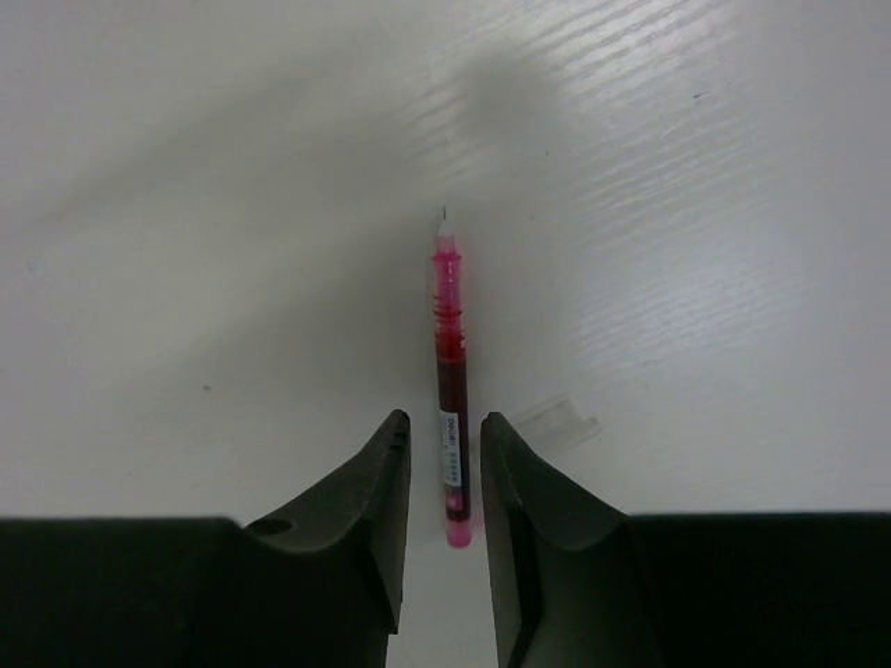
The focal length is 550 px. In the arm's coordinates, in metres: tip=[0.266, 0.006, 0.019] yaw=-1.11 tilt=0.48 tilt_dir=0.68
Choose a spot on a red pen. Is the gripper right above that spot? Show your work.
Red pen: pixel (447, 260)
Spot straight below the gripper: (455, 380)
Offset right in the image ≈ -0.002 m
Offset up in the image ≈ 0.038 m
Image right, in the arm's axes = (cos(yaw), sin(yaw)) = (cos(-1.11), sin(-1.11)) = (0.445, -0.896)
Image up, in the arm's axes = (-sin(yaw), cos(yaw)) = (0.896, 0.445)
Move = offset right * image right + offset up * image up = -0.002 * (0.445, -0.896) + 0.038 * (0.896, 0.445) = (0.033, 0.019) m
Target = tip + move = (0.266, 0.006) + (0.033, 0.019) = (0.299, 0.025) m
Length of the move = sqrt(0.033^2 + 0.019^2) = 0.038 m
Lined up (within 0.02 m)? 0.038 >= 0.02, so no
